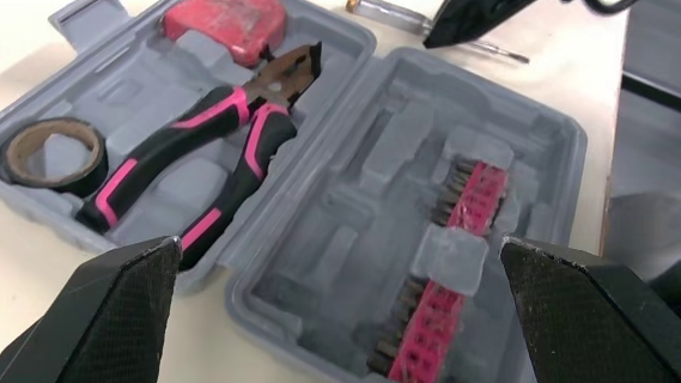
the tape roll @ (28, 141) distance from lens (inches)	8.2
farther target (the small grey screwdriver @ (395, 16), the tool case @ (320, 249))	small grey screwdriver
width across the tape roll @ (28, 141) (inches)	1.7
